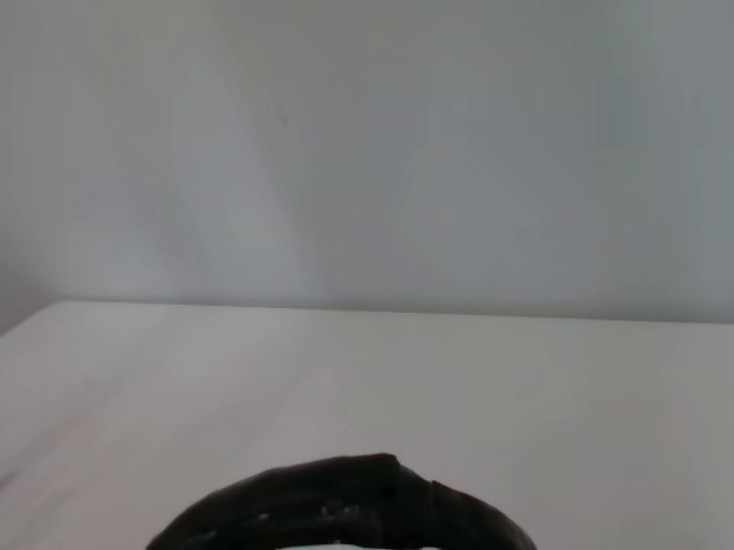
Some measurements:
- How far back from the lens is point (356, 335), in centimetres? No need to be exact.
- Depth: 53 cm.
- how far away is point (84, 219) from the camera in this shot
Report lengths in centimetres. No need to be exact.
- It's 71 cm away.
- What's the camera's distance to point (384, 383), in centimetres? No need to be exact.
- 46 cm from the camera.
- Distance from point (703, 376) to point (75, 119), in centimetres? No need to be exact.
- 54 cm or so.
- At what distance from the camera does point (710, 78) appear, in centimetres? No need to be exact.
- Roughly 35 cm.
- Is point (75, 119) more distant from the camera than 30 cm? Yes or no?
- Yes.
